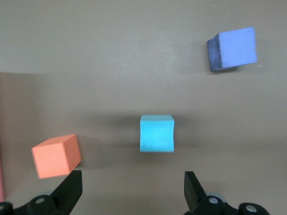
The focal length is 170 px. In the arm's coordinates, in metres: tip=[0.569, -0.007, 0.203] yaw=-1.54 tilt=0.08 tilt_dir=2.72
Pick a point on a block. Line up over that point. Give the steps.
Block: pixel (156, 132)
Going straight down, the gripper lands at: (141, 131)
Offset right in the picture ≈ 0.026 m
Offset up in the picture ≈ -0.004 m
Picture right, in the arm's axes = (cos(yaw), sin(yaw)) = (cos(-1.54), sin(-1.54)) = (0.031, -1.000)
Picture up, in the arm's axes = (-sin(yaw), cos(yaw)) = (1.000, 0.031)
Move = offset right · picture right + offset up · picture up = 0.026 · (0.031, -1.000) + (-0.004) · (1.000, 0.031) = (-0.003, -0.026) m
Goal = tip + move = (0.569, -0.007) + (-0.003, -0.026) = (0.566, -0.033) m
Length of the move = √((-0.003)² + (-0.026)²) = 0.026 m
Lined up before the move (within 0.02 m)? 0.026 ≥ 0.02, so no
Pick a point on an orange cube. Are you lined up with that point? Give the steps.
Orange cube: pixel (56, 156)
Going straight down, the gripper lands at: (141, 131)
Offset right in the picture ≈ -0.160 m
Offset up in the picture ≈ -0.047 m
Picture right, in the arm's axes = (cos(yaw), sin(yaw)) = (cos(-1.54), sin(-1.54)) = (0.031, -1.000)
Picture up, in the arm's axes = (-sin(yaw), cos(yaw)) = (1.000, 0.031)
Move = offset right · picture right + offset up · picture up = -0.160 · (0.031, -1.000) + (-0.047) · (1.000, 0.031) = (-0.052, 0.159) m
Goal = tip + move = (0.569, -0.007) + (-0.052, 0.159) = (0.517, 0.152) m
Length of the move = √((-0.052)² + 0.159²) = 0.167 m
Lined up (within 0.02 m)? 0.167 ≥ 0.02, so no
